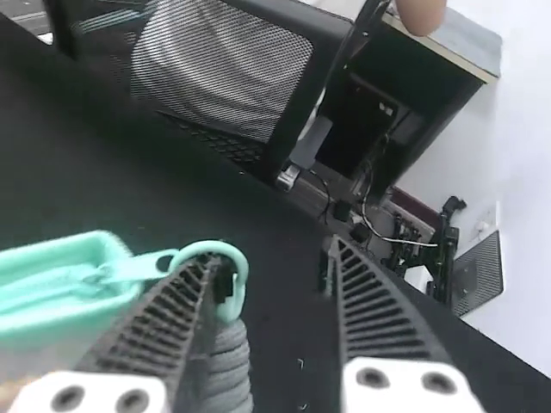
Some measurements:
range pixel <424, 115> to the dark desk near <413, 103>: 0.05 m
range pixel <455, 100> to pixel <229, 78>: 0.88 m
range pixel <501, 170> to pixel <448, 121>: 0.22 m
